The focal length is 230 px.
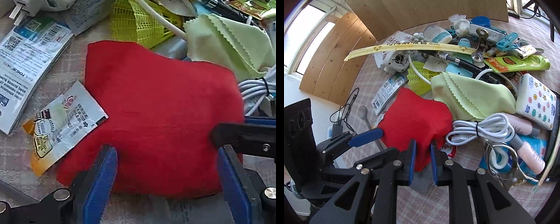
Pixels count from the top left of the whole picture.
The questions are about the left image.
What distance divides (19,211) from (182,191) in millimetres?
98

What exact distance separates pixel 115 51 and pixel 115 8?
78mm

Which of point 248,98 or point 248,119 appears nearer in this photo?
point 248,119

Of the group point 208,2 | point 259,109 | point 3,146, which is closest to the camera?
point 3,146

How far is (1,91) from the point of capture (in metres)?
0.15

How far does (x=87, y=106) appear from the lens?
137mm

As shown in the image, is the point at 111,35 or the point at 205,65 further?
the point at 111,35

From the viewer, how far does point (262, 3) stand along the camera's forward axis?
0.22 meters

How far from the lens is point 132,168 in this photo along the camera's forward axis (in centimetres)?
12.5

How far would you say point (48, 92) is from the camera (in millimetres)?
170

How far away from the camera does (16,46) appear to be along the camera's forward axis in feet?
0.55

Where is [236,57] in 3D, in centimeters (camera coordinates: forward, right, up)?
(16.9, 8.0, 4.4)

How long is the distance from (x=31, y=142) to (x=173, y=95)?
11.0cm

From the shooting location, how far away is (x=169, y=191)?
135 mm

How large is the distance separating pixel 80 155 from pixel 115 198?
51mm

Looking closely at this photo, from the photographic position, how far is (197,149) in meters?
0.13

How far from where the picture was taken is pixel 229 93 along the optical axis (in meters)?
0.14

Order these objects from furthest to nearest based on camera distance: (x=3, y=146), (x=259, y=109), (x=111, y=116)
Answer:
1. (x=259, y=109)
2. (x=3, y=146)
3. (x=111, y=116)

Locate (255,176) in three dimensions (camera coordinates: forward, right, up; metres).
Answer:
(0.084, 0.049, -0.029)

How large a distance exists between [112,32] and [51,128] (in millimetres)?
104

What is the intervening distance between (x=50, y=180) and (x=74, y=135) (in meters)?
0.05

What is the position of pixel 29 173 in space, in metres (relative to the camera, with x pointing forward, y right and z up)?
(0.150, -0.081, -0.046)
